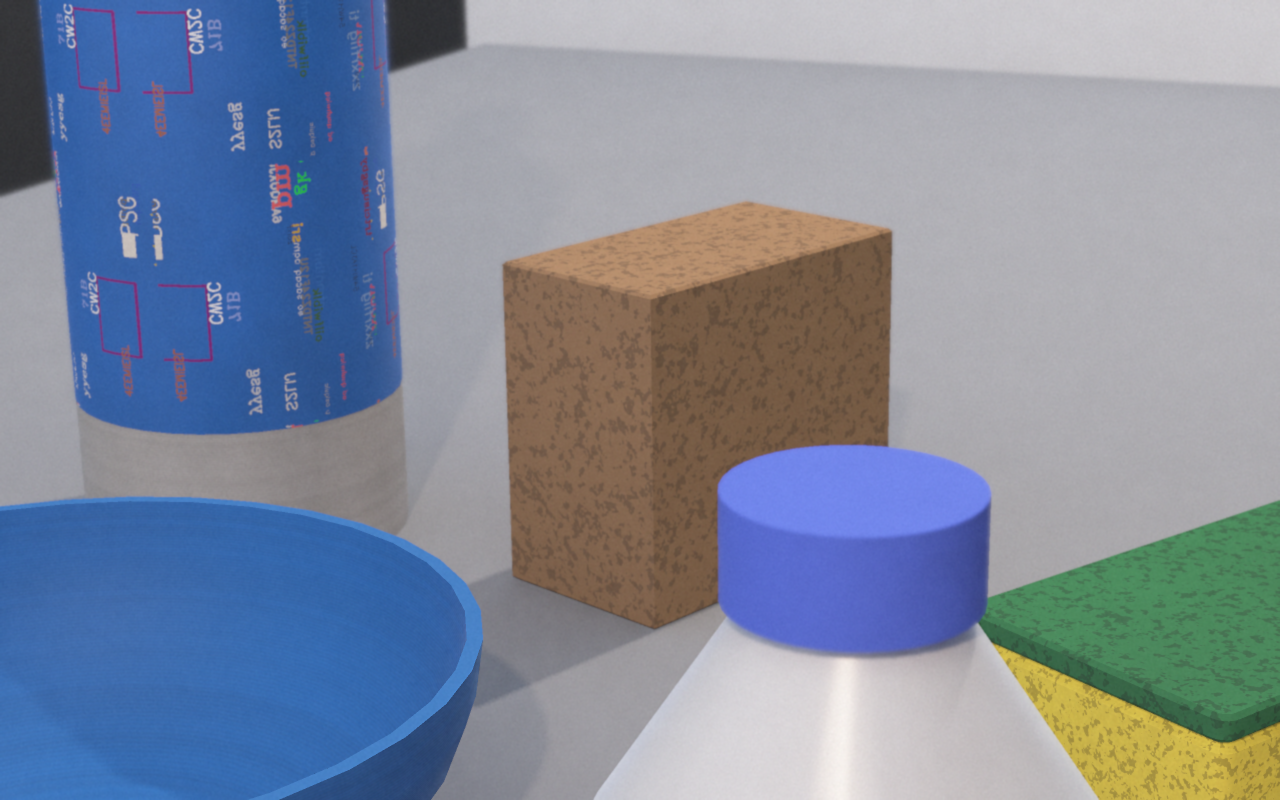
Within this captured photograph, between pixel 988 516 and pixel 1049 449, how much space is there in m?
0.45

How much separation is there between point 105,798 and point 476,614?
9.7 cm

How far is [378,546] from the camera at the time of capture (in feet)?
1.54

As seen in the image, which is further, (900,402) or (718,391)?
(900,402)

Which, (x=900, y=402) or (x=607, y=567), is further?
(x=900, y=402)

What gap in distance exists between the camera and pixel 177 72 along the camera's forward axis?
1.814 feet

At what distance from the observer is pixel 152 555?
49.3cm

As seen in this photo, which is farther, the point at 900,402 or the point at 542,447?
the point at 900,402

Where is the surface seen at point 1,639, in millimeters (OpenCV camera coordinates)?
(-136, 51, 485)

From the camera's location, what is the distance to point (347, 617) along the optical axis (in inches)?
18.69

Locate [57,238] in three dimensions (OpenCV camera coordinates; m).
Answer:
(-0.246, -0.068, 0.963)

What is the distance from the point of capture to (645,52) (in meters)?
1.42

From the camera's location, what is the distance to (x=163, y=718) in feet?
1.58

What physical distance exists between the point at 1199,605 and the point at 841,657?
26.2 centimetres

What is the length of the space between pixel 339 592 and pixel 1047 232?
1.764 feet

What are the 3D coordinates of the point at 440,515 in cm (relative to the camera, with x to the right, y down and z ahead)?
(-5.6, 3.2, 63.7)

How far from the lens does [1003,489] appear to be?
0.65 m

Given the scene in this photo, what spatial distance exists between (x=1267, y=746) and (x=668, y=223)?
0.745ft

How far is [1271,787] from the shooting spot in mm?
447

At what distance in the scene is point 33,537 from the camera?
19.25 inches

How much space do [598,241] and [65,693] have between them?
18.2 centimetres
